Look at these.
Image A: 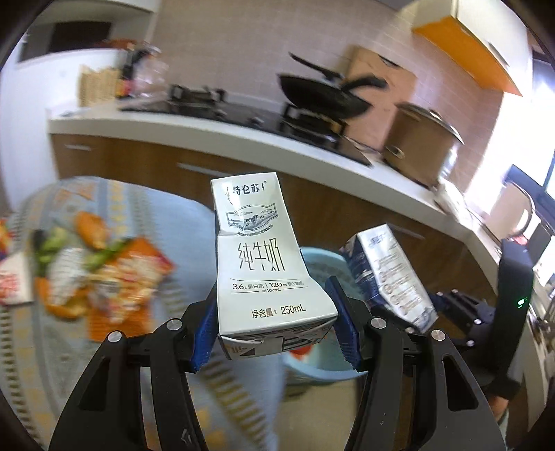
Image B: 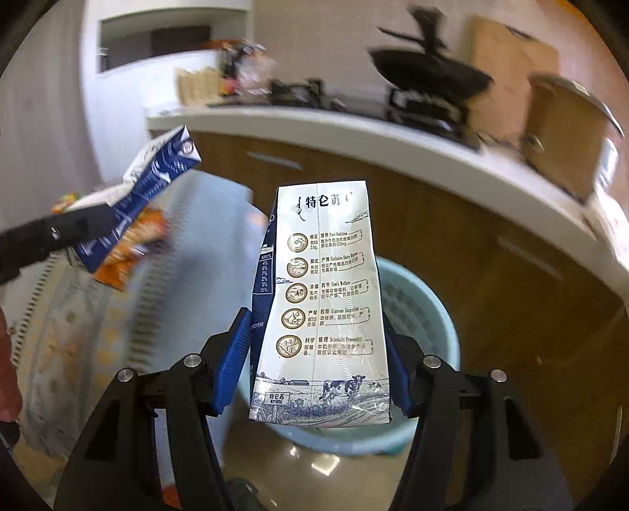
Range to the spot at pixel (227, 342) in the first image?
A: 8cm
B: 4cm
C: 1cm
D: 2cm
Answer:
A
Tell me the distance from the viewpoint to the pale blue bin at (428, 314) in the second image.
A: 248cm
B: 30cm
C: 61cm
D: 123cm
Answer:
B
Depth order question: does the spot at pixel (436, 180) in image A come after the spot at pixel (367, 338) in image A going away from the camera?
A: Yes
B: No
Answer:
A
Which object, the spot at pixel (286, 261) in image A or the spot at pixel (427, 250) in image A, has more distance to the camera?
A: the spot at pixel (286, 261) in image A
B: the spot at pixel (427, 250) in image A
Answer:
B
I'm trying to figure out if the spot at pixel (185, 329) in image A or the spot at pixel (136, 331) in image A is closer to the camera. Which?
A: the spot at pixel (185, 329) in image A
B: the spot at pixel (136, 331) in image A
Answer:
A
